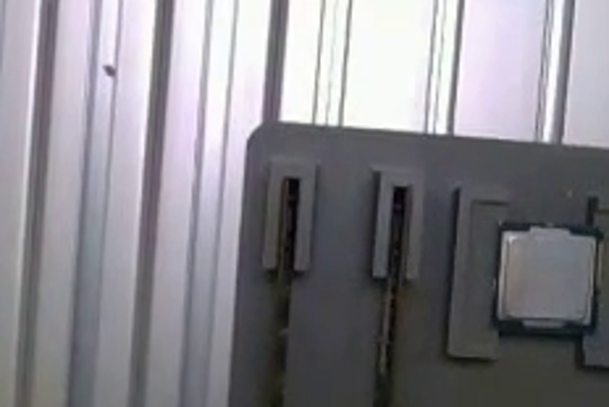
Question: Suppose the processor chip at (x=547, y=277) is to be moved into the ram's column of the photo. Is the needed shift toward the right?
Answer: no

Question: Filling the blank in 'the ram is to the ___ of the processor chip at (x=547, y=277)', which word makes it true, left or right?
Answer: left

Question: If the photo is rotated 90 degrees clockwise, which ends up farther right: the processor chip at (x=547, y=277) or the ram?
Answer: the processor chip

